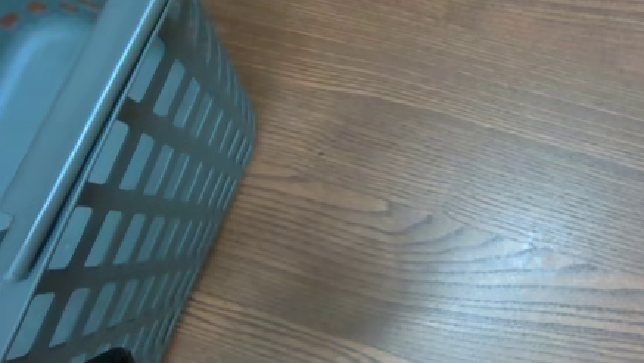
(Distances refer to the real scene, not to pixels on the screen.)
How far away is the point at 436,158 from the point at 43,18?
366 mm

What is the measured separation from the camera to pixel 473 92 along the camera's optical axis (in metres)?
0.42

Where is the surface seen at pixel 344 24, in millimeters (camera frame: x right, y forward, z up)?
(22, 451, 144)

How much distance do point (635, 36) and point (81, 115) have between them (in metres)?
0.45

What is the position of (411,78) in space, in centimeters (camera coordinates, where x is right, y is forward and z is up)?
(8.2, 43.3, 9.3)

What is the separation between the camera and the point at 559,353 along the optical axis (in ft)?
1.23

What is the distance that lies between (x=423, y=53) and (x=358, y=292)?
223mm

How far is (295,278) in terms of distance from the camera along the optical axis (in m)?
0.42

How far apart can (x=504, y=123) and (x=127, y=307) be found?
32.7 centimetres

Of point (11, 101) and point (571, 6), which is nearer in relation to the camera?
point (571, 6)

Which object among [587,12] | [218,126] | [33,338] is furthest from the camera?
[587,12]

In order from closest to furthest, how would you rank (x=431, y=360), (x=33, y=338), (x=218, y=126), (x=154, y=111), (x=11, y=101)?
(x=33, y=338) < (x=154, y=111) < (x=218, y=126) < (x=431, y=360) < (x=11, y=101)

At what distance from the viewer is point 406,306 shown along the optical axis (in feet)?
1.31

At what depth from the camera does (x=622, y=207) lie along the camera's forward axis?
38.7cm

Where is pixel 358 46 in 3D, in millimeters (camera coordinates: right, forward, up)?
(35, 445, 123)

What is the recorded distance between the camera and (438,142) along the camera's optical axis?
0.42m

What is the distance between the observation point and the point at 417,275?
40.4 cm

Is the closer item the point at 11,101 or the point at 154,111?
the point at 154,111

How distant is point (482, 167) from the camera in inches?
16.17

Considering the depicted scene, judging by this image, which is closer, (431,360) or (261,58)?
(431,360)

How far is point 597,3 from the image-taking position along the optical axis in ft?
1.38

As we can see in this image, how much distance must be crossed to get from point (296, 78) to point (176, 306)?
0.22m

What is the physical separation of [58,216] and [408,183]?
0.30 metres
